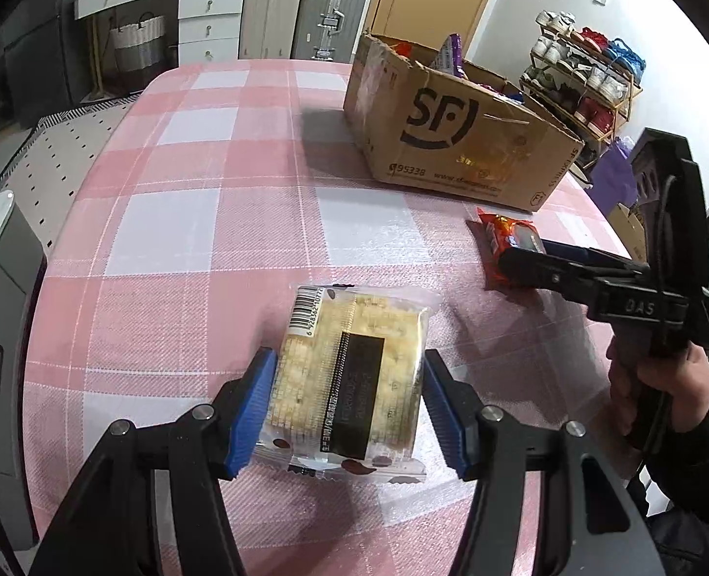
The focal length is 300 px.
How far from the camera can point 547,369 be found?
190 millimetres

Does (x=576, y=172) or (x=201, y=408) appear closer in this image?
(x=201, y=408)

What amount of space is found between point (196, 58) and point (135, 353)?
2.035 meters

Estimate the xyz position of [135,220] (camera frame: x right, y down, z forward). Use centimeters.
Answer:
(-16.4, -4.9, 17.8)

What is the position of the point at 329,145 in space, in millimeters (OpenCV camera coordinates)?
(-25, -143, 280)

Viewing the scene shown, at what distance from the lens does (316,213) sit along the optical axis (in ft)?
0.724

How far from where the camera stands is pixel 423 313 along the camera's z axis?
0.395 feet

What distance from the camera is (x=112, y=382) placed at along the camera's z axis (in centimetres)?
11.9

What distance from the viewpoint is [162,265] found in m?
0.166

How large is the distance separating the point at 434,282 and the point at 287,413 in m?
0.146

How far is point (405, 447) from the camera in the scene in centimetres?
9.2

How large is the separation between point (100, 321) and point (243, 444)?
138mm

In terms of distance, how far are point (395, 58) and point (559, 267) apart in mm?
182

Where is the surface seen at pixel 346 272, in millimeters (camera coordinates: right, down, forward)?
(-5, -10, 197)

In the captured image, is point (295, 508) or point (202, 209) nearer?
point (295, 508)

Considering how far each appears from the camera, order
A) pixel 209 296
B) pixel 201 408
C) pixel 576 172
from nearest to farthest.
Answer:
pixel 201 408, pixel 209 296, pixel 576 172

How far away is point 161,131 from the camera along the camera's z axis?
9.65 inches

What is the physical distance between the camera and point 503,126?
19.5cm

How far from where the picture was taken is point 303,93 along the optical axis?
0.352 metres

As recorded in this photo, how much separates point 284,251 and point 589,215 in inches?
19.35

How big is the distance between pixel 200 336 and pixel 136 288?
0.057 meters

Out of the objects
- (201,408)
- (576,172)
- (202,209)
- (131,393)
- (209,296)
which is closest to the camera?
(201,408)

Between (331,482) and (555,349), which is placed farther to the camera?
(555,349)
